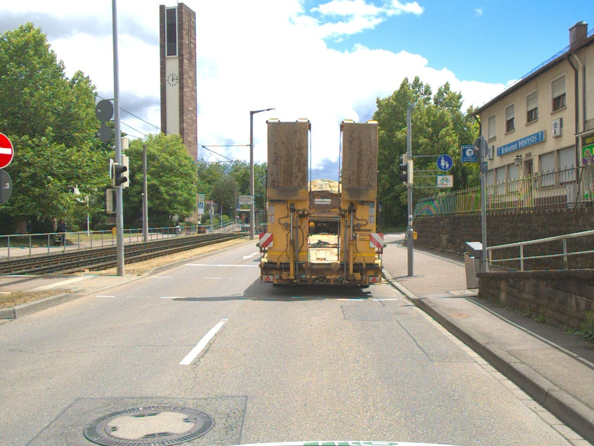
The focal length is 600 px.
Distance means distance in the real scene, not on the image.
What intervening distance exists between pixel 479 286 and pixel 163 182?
61865 mm

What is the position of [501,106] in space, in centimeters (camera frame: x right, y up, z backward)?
(1165, 632, -3369)

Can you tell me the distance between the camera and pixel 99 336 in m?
8.13

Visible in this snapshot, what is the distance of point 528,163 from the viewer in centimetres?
2987

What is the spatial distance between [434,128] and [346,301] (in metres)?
49.0

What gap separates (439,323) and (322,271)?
12.2 feet

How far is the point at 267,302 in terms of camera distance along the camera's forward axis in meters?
11.6

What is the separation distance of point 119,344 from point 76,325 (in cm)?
171

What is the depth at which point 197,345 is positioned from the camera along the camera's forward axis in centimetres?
755

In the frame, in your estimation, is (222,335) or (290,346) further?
(222,335)

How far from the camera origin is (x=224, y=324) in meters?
8.97

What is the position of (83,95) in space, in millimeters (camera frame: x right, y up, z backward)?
(-13334, 7585, -38015)

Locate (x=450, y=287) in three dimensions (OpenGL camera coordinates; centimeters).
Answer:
(341, -136, -1325)

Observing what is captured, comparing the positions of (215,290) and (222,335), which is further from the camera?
(215,290)

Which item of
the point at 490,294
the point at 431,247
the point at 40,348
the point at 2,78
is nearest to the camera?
the point at 40,348

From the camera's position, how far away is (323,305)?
35.8 ft

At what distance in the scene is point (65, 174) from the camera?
134ft

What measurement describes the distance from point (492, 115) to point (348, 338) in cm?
3042

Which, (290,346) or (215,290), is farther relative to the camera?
(215,290)

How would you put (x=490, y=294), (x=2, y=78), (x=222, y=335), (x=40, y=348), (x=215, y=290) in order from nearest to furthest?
(x=40, y=348) → (x=222, y=335) → (x=490, y=294) → (x=215, y=290) → (x=2, y=78)

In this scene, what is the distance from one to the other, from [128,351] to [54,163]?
1292 inches

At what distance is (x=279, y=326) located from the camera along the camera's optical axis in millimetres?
8879

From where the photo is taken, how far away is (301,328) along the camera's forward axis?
8578 millimetres
